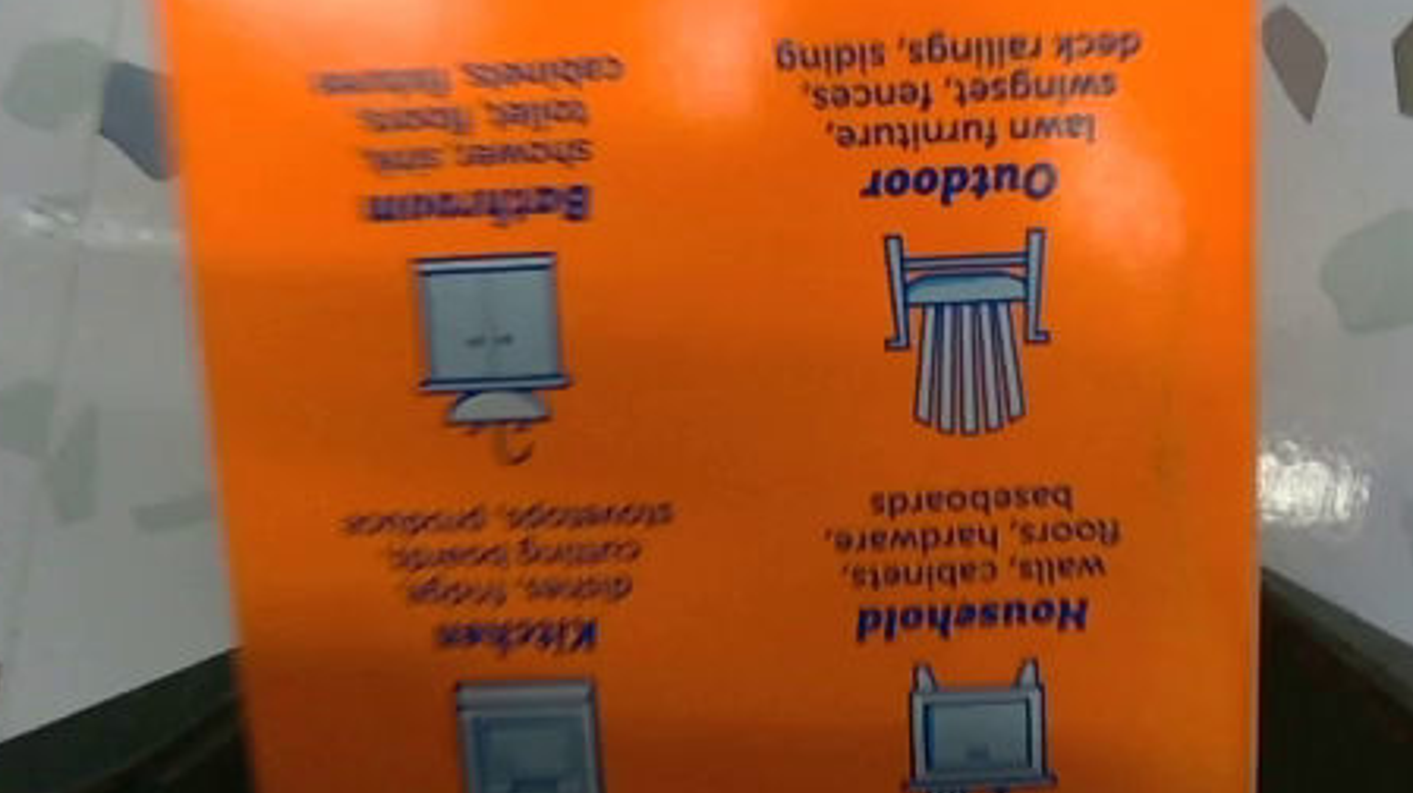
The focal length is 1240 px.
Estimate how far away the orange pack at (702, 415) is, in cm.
8.4
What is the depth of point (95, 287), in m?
0.154
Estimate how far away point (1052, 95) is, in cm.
8.1
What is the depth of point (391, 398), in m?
0.083
